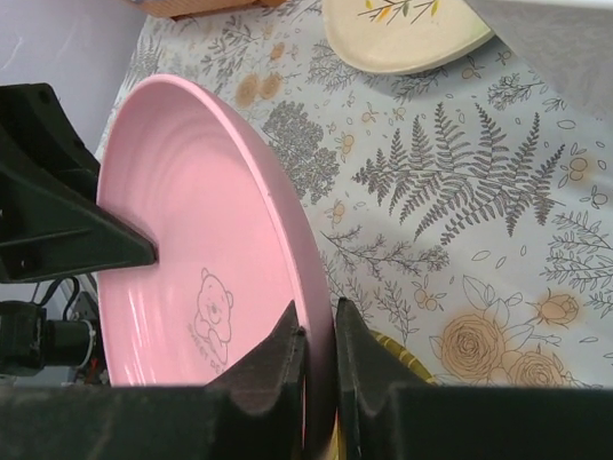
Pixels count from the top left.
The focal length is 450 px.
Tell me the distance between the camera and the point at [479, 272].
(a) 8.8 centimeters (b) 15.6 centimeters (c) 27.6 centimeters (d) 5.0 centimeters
c
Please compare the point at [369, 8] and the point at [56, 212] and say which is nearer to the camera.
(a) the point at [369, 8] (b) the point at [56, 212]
b
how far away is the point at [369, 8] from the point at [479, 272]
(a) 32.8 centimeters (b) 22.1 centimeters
b
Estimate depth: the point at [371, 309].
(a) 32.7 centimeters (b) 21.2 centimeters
a
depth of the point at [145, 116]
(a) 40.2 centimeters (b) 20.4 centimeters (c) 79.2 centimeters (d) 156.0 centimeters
b
